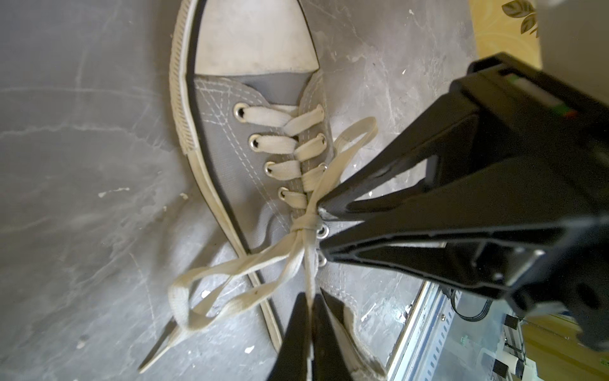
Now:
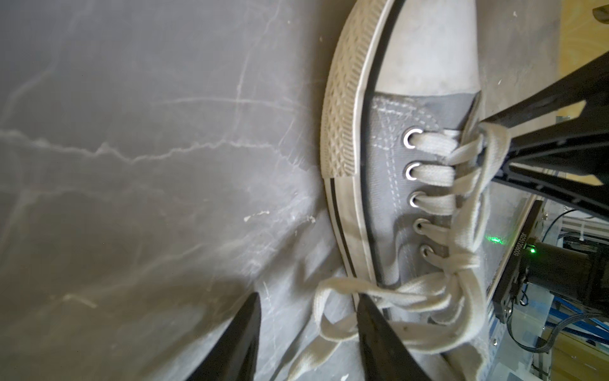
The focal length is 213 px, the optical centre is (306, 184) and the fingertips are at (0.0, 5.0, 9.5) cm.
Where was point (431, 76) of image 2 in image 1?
[242, 58]
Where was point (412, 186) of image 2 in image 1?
[261, 157]
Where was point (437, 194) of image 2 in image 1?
[280, 161]
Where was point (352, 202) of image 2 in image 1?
[201, 173]
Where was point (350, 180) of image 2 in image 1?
[194, 154]
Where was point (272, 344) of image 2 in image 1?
[149, 313]
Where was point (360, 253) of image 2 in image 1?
[225, 222]
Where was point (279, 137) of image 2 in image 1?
[132, 121]
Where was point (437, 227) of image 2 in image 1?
[291, 192]
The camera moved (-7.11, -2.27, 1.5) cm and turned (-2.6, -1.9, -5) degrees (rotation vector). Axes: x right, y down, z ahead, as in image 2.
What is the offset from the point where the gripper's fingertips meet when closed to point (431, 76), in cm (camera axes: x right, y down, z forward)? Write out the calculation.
Match in image 1: (242, 58)
Lens distortion: small
Without the rotation = (242, 58) rotated by (2.6, 1.9, 5) degrees = (260, 41)
Parallax in x = 260 − 431 = -171 px
Pixels from centre = 260 − 306 = -46 px
Depth = (focal length × move right − pixels from centre × move ahead) / parallax = (213 × (-7.11) − (-46) × 1.5) / (-171) = (-1514.43 − (-69)) / (-171) = -1445.43 / (-171) = 8.5 cm
Right of the camera ≈ 4.9 cm
Down from the camera ≈ -4.0 cm
Offset = (right, down, depth) − fingertips = (4.9, -4.0, 8.5) − (0.0, 5.0, 9.5) = (4.9, -9.0, -1.0) cm
Would the fingertips close on that exact spot? no
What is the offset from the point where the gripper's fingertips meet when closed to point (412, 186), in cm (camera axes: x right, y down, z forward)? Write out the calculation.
Match in image 1: (261, 157)
Lens distortion: small
Without the rotation = (261, 157) rotated by (2.6, 1.9, 5) degrees = (271, 144)
Parallax in x = 271 − 412 = -141 px
Pixels from centre = 271 − 306 = -35 px
Depth = (focal length × move right − pixels from centre × move ahead) / parallax = (213 × (-7.11) − (-35) × 1.5) / (-141) = (-1514.43 − (-52.5)) / (-141) = -1461.93 / (-141) = 10.4 cm
Right of the camera = (x − centre x) × depth / focal length = (412 − 306) × 10.4 / 213 = 5.2 cm
Down from the camera = (y − centre y) × depth / focal length = (186 − 184) × 10.4 / 213 = 0.1 cm
Offset = (right, down, depth) − fingertips = (5.2, 0.1, 10.4) − (0.0, 5.0, 9.5) = (5.2, -4.9, 0.9) cm
Would the fingertips close on that exact spot? no
